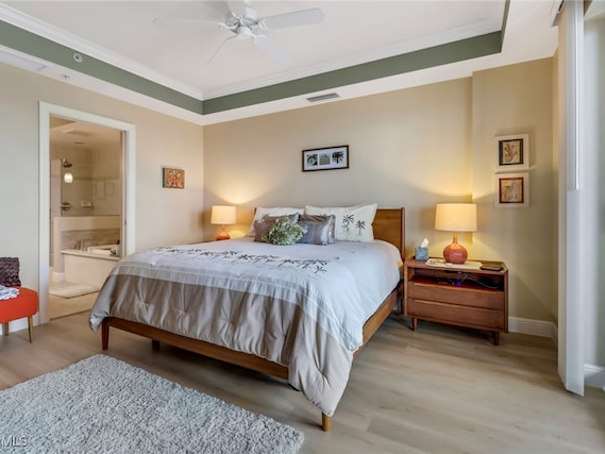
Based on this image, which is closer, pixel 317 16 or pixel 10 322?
pixel 317 16

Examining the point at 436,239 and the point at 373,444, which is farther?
the point at 436,239

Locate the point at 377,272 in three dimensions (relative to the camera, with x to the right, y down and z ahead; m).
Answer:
(0.59, 0.36, 2.45)

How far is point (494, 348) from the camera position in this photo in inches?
102

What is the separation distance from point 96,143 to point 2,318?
15.7 feet

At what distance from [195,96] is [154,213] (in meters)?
1.72

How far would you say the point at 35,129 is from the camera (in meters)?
2.99

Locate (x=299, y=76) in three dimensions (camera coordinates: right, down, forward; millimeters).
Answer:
(-42, -1779, 3680)

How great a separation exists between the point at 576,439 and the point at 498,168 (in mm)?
2217

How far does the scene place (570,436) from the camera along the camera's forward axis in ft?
5.21

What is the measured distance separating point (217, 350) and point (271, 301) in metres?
0.54

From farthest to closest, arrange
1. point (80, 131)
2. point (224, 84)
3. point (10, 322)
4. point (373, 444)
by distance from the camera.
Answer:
point (80, 131) → point (224, 84) → point (10, 322) → point (373, 444)

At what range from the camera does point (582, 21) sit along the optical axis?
193 centimetres

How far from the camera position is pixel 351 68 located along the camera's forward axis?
11.2ft

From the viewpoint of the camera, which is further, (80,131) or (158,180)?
(80,131)

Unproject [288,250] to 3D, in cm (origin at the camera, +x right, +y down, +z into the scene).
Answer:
(-12, 20, 267)

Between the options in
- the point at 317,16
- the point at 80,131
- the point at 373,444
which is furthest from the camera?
the point at 80,131

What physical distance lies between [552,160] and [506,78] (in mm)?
878

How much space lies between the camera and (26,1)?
95.2 inches

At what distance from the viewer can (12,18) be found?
255 cm

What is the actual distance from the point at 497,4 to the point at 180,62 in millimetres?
3073

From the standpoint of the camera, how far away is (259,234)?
11.0 feet

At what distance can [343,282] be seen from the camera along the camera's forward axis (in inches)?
73.6
